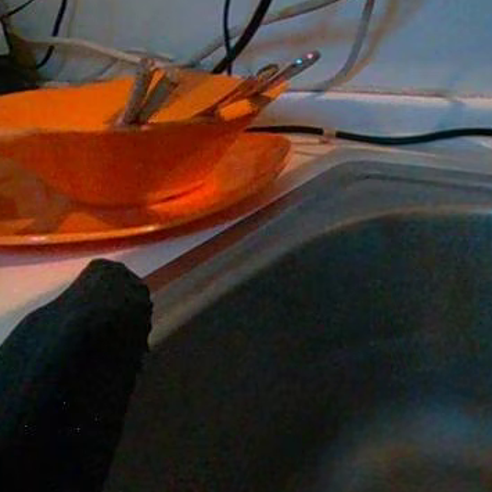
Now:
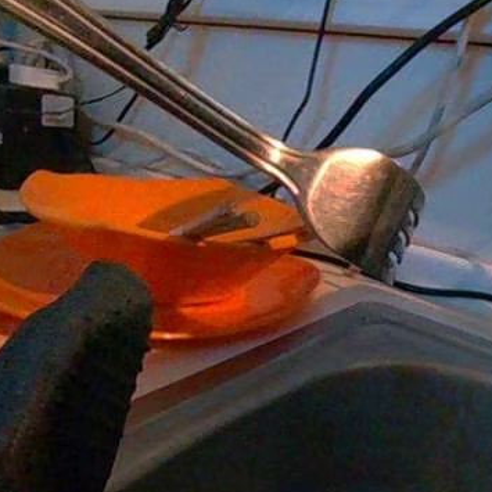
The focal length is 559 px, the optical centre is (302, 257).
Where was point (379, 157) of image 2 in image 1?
moved
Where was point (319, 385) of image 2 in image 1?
[305, 250]
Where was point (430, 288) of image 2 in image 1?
[411, 137]
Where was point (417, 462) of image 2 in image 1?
[422, 307]
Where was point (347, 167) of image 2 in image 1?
moved
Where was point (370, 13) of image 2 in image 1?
out of view
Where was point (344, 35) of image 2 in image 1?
out of view
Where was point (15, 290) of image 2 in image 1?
out of view
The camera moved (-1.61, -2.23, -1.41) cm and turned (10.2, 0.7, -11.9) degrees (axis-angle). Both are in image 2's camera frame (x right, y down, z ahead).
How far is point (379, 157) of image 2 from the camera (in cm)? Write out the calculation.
Match in image 1: it moved, so can't triangulate
Depth ~ 15.0 cm
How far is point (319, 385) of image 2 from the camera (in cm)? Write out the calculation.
Match in image 1: (305, 250)
Lens distortion: small
Without the rotation = (305, 250) rotated by (-10.2, -0.7, 11.9) degrees = (289, 350)
Parallax in y = 350 - 385 = -35 px
Pixels from centre = 350 - 257 = 93 px
Depth = (focal length * move down - pixels from centre * move ahead) / parallax = (559 * (-2.23) - 93 * (-1.41)) / (-35) = (-1246.57 - (-131.13)) / (-35) = -1115.44 / (-35) = 31.9 cm
